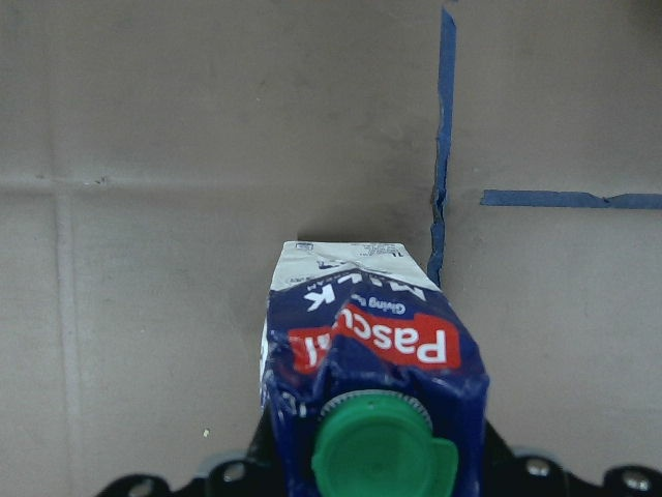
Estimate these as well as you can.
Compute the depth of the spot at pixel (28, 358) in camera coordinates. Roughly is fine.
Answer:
0.31 meters
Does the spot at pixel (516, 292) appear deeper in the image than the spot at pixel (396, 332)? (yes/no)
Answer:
yes
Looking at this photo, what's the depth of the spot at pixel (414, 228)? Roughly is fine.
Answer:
0.31 meters
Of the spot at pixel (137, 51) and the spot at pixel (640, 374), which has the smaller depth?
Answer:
the spot at pixel (137, 51)
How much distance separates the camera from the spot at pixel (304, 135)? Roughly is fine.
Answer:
0.30 meters
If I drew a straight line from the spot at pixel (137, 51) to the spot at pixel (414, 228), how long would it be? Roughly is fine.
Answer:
0.20 meters
